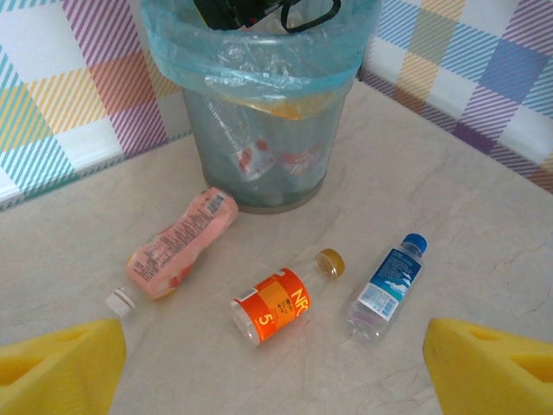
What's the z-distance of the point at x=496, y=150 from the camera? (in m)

Approx. 0.69m.

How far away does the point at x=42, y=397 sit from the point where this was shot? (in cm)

Approx. 6cm.

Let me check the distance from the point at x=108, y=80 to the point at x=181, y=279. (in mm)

Approx. 340mm.

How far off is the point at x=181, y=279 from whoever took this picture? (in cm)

Approx. 46cm.

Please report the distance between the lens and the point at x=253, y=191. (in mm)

Approx. 499mm.

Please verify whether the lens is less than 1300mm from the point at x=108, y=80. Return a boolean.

True

